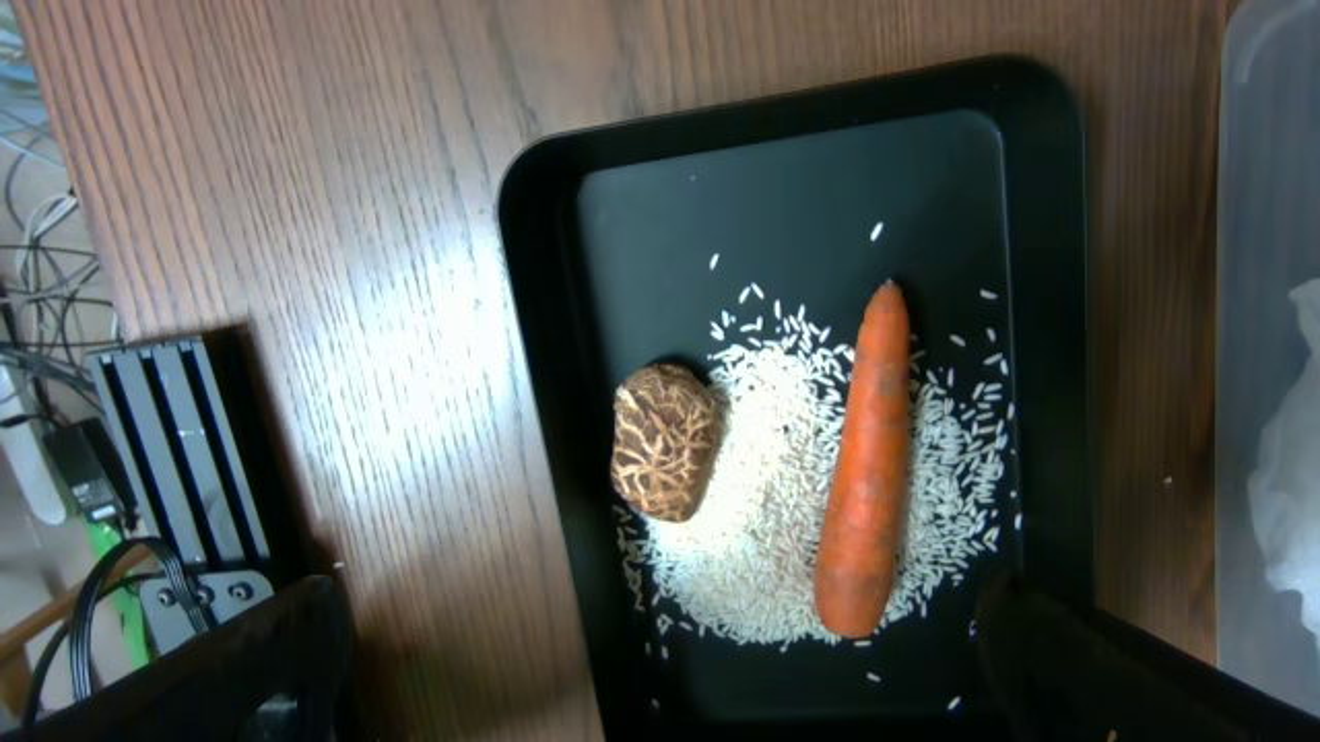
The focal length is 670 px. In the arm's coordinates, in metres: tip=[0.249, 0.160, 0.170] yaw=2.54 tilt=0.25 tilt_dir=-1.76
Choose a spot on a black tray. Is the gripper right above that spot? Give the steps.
Black tray: at (933, 151)
Spot straight below the gripper: (708, 359)
Offset right in the image: about 0.079 m
Offset up in the image: about 0.078 m
Image right, in the arm's axes = (cos(yaw), sin(yaw)) = (cos(2.54), sin(2.54)) = (-0.824, 0.566)
Image up, in the arm's axes = (-sin(yaw), cos(yaw)) = (-0.566, -0.824)
Move = offset right * image right + offset up * image up = 0.079 * (-0.824, 0.566) + 0.078 * (-0.566, -0.824) = (-0.109, -0.020) m
Goal = tip + move = (0.249, 0.160) + (-0.109, -0.020) = (0.140, 0.140) m
Distance to move = sqrt((-0.109)^2 + (-0.020)^2) = 0.111 m
Lined up (within 0.02 m)? 0.111 >= 0.02, so no
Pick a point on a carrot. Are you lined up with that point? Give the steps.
Carrot: at (863, 516)
Spot straight below the gripper: (708, 359)
Offset right in the image: about 0.059 m
Offset up in the image: about -0.053 m
Image right, in the arm's axes = (cos(yaw), sin(yaw)) = (cos(2.54), sin(2.54)) = (-0.824, 0.566)
Image up, in the arm's axes = (-sin(yaw), cos(yaw)) = (-0.566, -0.824)
Move = offset right * image right + offset up * image up = 0.059 * (-0.824, 0.566) + (-0.053) * (-0.566, -0.824) = (-0.019, 0.077) m
Goal = tip + move = (0.249, 0.160) + (-0.019, 0.077) = (0.230, 0.237) m
Distance to move = sqrt((-0.019)^2 + 0.077^2) = 0.079 m
Lined up (within 0.02 m)? 0.079 >= 0.02, so no
